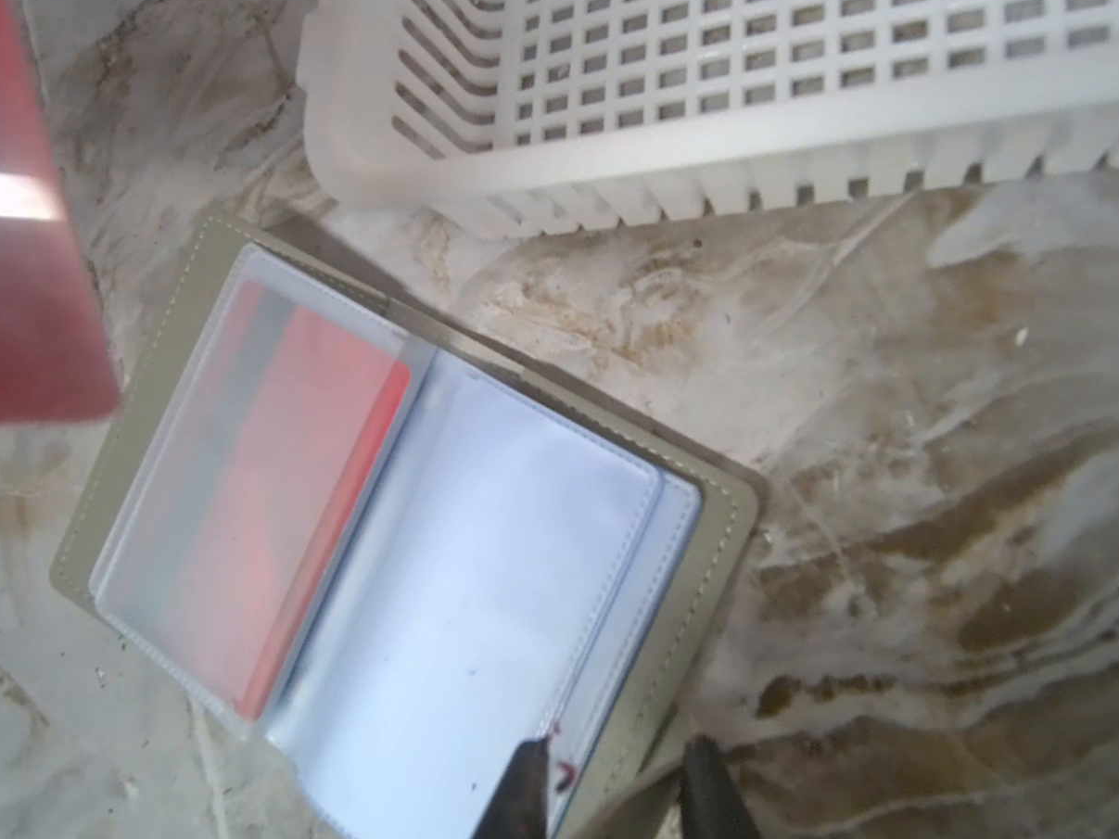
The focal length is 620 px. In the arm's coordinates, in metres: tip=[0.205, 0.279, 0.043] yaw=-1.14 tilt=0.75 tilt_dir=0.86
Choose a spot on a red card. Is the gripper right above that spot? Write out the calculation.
Red card: pixel (315, 486)
Going straight down, the gripper lands at: (672, 731)
Error right in the image: about -0.085 m
Error up in the image: about 0.046 m
Image right, in the arm's axes = (cos(yaw), sin(yaw)) = (cos(-1.14), sin(-1.14)) = (0.418, -0.909)
Image up, in the arm's axes = (-sin(yaw), cos(yaw)) = (0.909, 0.418)
Move = error right * image right + error up * image up = -0.085 * (0.418, -0.909) + 0.046 * (0.909, 0.418) = (0.006, 0.096) m
Goal = tip + move = (0.205, 0.279) + (0.006, 0.096) = (0.211, 0.375) m
Length of the move = sqrt(0.006^2 + 0.096^2) = 0.096 m
Lined up (within 0.02 m)? 0.096 >= 0.02, so no
